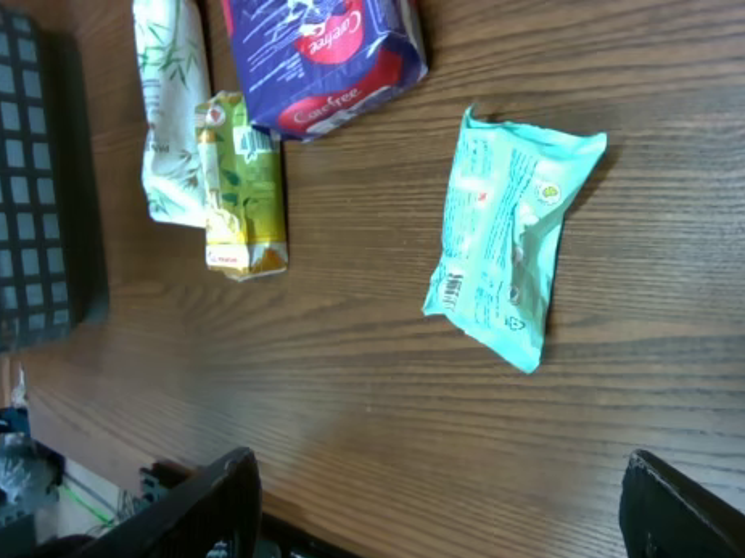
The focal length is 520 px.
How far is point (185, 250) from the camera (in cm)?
49.7
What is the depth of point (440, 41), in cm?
31.0
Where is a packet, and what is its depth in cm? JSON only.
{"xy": [523, 166], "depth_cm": 25.2}
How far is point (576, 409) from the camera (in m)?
0.288
